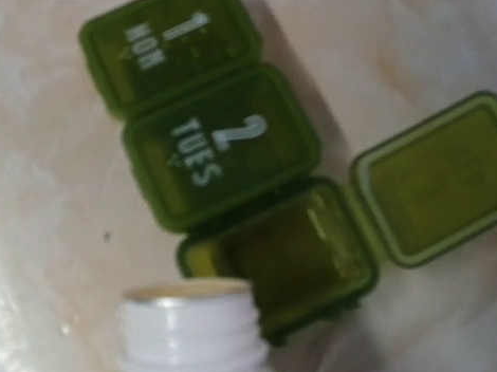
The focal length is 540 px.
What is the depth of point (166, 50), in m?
0.128
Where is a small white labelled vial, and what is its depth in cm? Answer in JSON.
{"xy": [191, 334], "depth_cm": 7.9}
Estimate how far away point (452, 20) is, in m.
0.150
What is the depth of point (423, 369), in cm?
12.3
